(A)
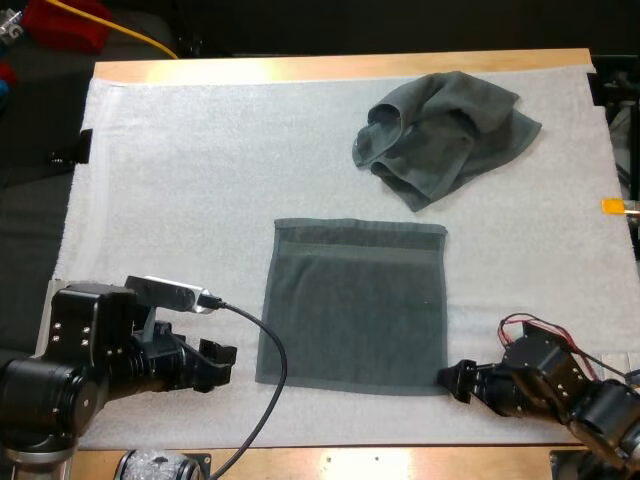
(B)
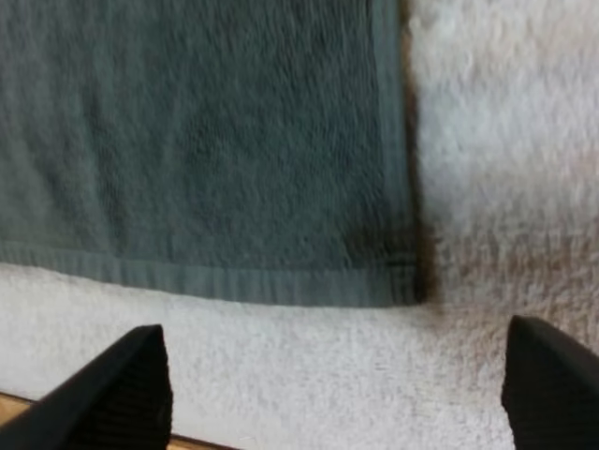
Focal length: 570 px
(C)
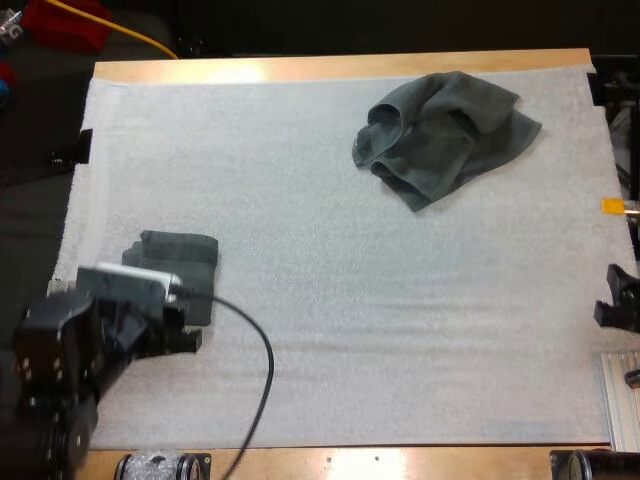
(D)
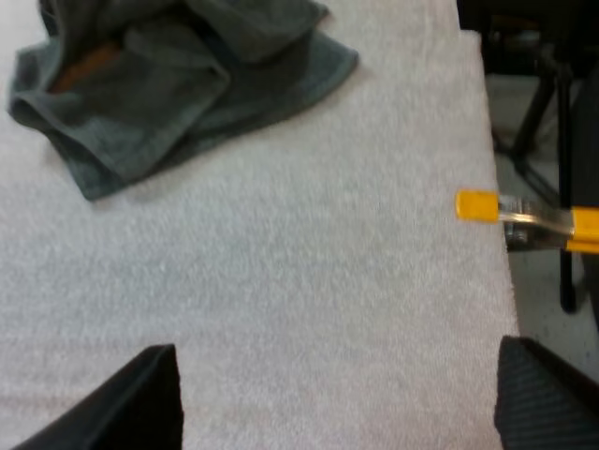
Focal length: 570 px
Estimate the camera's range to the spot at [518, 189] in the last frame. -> 110.4 centimeters
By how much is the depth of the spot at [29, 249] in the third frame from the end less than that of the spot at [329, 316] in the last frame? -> 11.3 centimeters
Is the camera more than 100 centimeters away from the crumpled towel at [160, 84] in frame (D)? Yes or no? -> no
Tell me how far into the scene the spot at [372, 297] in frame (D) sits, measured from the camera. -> 42.5 centimeters
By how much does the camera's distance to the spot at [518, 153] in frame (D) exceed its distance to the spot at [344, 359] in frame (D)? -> 70.8 centimeters
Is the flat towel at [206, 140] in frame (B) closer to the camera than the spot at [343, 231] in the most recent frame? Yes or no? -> yes
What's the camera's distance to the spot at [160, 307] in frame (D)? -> 42.5 centimeters
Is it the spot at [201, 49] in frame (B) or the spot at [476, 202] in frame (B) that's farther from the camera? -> the spot at [201, 49] in frame (B)
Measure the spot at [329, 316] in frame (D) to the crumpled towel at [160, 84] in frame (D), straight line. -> 24.4 centimeters
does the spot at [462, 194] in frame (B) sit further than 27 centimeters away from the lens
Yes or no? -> no
